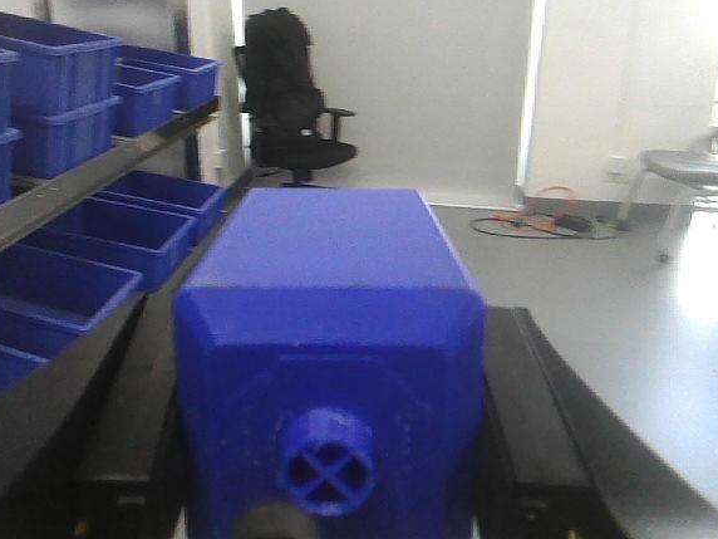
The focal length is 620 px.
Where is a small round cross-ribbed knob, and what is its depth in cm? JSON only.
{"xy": [325, 461], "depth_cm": 7.7}
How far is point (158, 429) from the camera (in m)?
0.081
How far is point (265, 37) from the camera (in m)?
4.032
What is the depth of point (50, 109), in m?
1.242
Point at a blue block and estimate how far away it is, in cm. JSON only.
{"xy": [328, 263], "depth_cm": 9.3}
